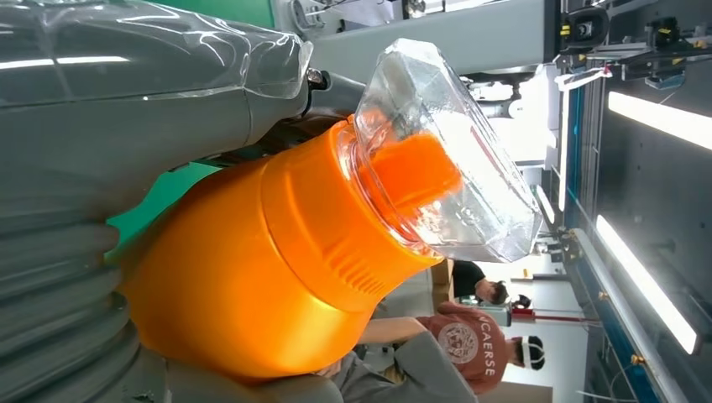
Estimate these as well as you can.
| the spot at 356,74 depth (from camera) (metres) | 1.511 |
